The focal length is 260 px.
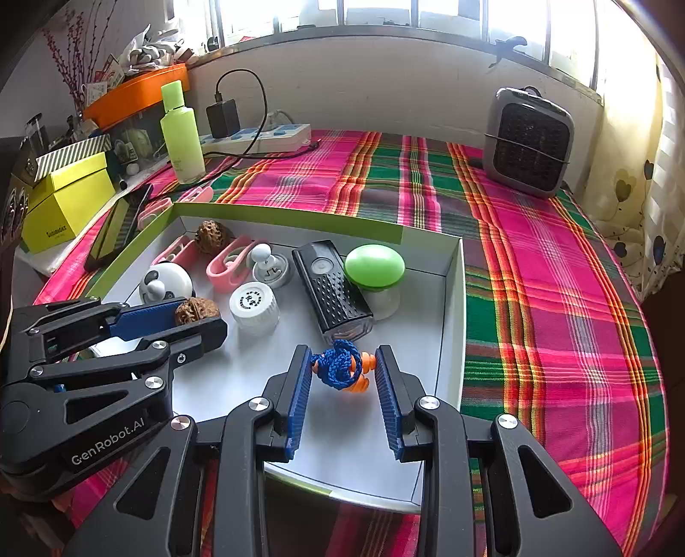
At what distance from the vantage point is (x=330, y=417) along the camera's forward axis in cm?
11.7

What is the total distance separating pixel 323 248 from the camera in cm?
16.1

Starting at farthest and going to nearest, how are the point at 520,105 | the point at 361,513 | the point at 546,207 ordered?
1. the point at 546,207
2. the point at 520,105
3. the point at 361,513

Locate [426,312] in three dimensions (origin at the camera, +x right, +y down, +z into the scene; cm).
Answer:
(5.2, 1.5, 15.4)

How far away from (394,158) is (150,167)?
0.502m

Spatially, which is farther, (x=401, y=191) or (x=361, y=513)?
(x=401, y=191)

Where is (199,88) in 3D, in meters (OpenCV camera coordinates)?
(-0.339, -0.480, 0.429)

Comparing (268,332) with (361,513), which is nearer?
(361,513)

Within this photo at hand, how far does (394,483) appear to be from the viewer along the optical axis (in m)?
0.093

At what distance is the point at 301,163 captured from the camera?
303mm

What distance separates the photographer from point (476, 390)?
12.0 cm

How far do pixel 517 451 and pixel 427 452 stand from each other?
0.028 metres

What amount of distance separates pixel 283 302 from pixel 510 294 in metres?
0.156

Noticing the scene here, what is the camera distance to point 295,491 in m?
0.092

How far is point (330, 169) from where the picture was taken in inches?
11.53

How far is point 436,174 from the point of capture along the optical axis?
11.31 inches

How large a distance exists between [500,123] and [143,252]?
39.4 cm
